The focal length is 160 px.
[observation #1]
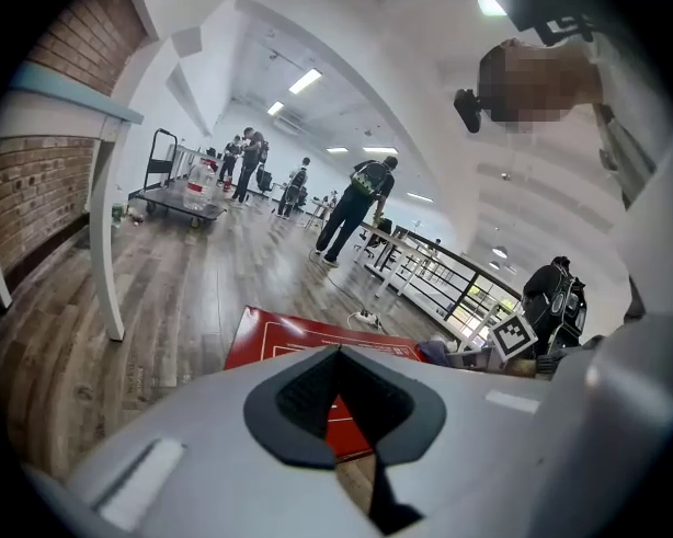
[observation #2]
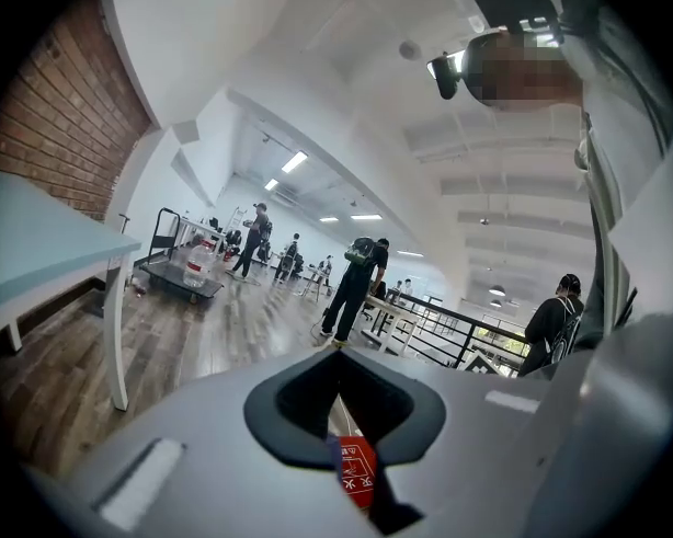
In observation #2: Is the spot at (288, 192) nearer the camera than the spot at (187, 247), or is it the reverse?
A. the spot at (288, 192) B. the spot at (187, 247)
B
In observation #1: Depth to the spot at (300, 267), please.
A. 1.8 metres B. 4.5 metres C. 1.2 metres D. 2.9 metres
A
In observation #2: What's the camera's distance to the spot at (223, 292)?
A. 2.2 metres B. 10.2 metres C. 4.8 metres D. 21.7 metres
A
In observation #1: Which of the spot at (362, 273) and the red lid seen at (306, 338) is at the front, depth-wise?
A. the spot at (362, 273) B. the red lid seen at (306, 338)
B
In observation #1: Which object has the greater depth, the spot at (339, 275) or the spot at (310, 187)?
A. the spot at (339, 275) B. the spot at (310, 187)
B
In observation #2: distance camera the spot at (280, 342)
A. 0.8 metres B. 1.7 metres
B
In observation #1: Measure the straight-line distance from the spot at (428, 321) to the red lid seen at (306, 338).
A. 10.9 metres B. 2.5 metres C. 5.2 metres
B
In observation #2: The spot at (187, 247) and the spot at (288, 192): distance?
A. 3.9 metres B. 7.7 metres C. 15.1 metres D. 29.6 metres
A
